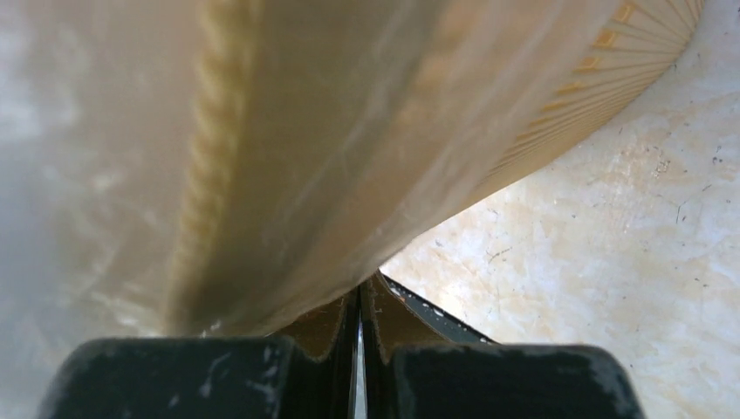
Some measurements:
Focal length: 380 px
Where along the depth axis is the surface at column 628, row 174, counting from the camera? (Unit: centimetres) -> about 26.5 centimetres
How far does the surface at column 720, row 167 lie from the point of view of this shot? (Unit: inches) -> about 9.0 inches
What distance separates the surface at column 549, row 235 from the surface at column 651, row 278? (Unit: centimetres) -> about 7.7 centimetres
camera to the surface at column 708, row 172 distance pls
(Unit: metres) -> about 0.235 metres
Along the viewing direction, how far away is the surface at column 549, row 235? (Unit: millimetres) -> about 319 millimetres
